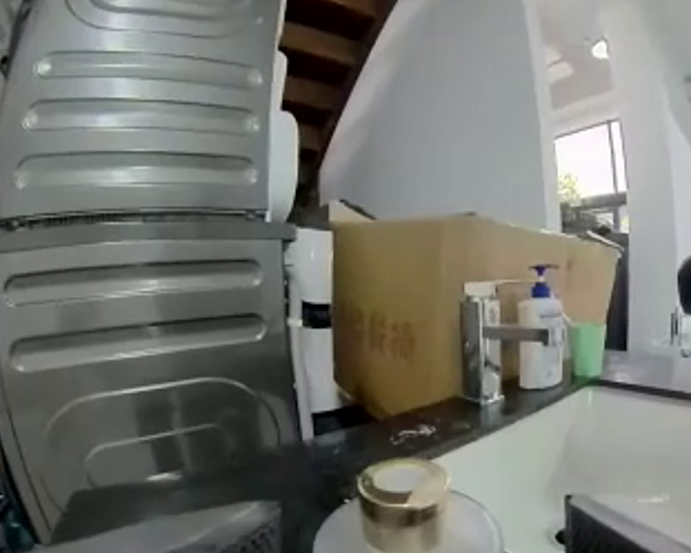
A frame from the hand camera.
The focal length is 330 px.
Checking: how far is the spot at pixel (327,69) from my camera right now? 6 ft
What's the front-to-back distance from the washing machine at (147,298) to the spot at pixel (601,203), relative to the camera? 8 ft
As seen in the photo, which lies farther from the camera: the spot at pixel (389,41) or the spot at pixel (312,338)? the spot at pixel (389,41)
The spot at pixel (676,327) vs the spot at pixel (569,396): is the first one nearer the camera? (Y/N) N
The spot at pixel (427,129) — depth? 5 ft
Say how far the spot at pixel (427,129) is from the washing machine at (147,298). 4 ft
